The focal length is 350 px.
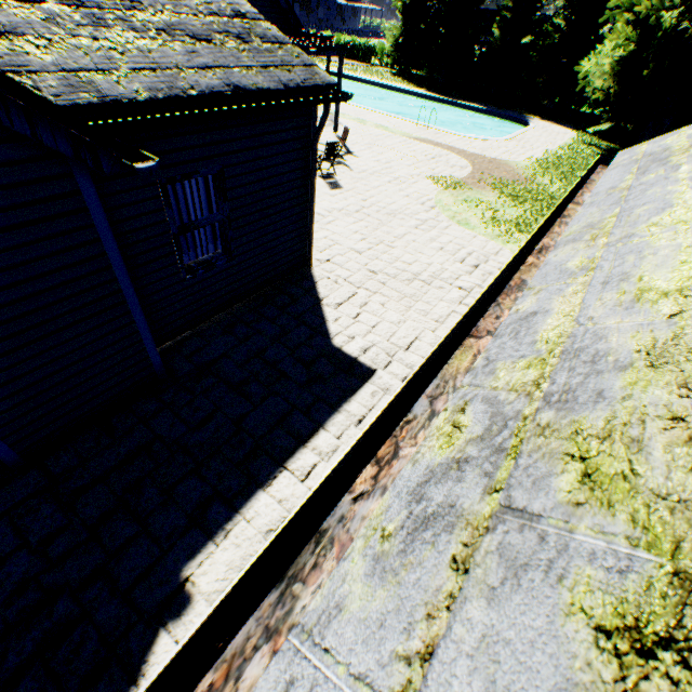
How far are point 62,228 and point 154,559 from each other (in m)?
3.53

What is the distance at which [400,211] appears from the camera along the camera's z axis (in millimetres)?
10922

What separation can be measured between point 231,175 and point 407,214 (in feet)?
22.1

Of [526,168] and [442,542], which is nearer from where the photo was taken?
[442,542]

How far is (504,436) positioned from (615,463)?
0.85ft

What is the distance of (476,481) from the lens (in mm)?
883

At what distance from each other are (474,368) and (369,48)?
162 feet

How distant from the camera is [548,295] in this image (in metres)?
1.65

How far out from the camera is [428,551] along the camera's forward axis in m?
0.77

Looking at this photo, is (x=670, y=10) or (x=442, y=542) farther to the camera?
(x=670, y=10)

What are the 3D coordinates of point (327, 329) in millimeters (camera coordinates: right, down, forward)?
(-362, -320, 6613)

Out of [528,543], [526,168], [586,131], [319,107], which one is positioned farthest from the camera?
[586,131]

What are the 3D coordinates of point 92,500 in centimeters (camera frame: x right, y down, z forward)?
(-297, 180, 405)

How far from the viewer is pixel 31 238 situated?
3.25 meters

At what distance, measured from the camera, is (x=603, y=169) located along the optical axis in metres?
4.62

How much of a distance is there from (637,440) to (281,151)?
21.1 feet

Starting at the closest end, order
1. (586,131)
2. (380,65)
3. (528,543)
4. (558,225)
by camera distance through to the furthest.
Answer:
(528,543)
(558,225)
(586,131)
(380,65)

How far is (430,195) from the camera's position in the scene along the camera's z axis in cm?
1221

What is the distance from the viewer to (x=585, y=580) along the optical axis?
1.98 ft

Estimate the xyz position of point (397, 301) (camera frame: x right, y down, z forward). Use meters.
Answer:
(1.11, -0.97, 7.51)

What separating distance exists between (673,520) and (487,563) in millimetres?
339

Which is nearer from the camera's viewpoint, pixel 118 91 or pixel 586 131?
pixel 118 91

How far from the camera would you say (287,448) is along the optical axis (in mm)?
4785
